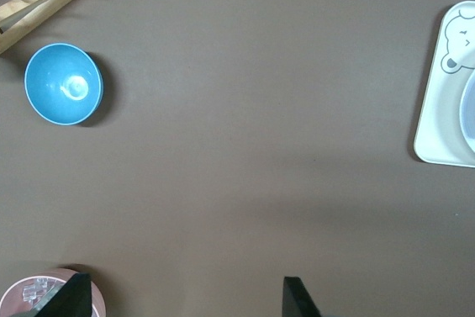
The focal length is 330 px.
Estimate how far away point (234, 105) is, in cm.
58.8
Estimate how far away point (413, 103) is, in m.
0.566
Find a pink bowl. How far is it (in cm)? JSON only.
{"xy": [13, 303], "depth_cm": 62.1}
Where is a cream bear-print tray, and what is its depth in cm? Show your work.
Pixel: (440, 144)
Edges: (444, 15), (444, 163)
Size in the image = 163 - 15 = 148 px
Actual size ~ 25.0 cm
Distance = focal length * actual size / size in the image = 330 * 25.0 / 148 = 55.7 cm
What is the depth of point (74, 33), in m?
0.584
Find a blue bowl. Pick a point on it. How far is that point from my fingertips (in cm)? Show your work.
Where the fingertips would meet: pixel (188, 294), depth ~ 16.4 cm
Blue bowl: pixel (63, 76), depth ~ 58.1 cm
Forward = object depth - fingertip depth = 58.1 - 16.4 = 41.7 cm
Right of the fingertips ~ -25.0 cm
Down from the fingertips ~ -23.1 cm
Distance = sqrt(forward**2 + right**2 + down**2) = sqrt(41.7**2 + (-25.0)**2 + (-23.1)**2) = 53.8 cm
